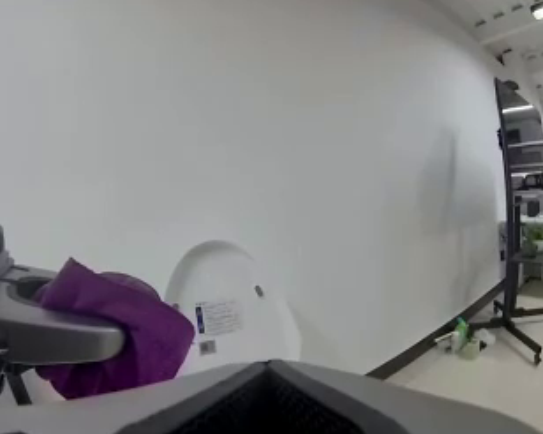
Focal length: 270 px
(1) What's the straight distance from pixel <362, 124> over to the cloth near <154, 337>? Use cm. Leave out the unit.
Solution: 136.9
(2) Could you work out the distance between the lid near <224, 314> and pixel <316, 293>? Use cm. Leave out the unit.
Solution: 51.0
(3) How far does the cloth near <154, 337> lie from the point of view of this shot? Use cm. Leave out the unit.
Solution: 16.6
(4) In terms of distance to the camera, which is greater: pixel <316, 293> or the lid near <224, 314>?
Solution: pixel <316, 293>
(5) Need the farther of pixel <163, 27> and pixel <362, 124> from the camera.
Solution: pixel <362, 124>
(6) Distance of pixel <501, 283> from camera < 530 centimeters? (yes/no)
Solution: yes
